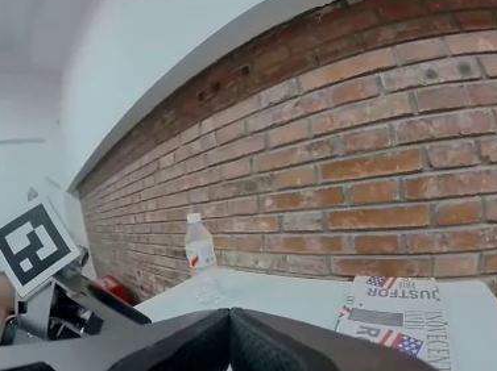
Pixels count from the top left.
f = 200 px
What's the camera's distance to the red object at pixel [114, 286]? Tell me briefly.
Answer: Roughly 48.6 inches from the viewpoint.
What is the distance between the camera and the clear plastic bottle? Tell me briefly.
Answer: Approximately 17.9 inches.
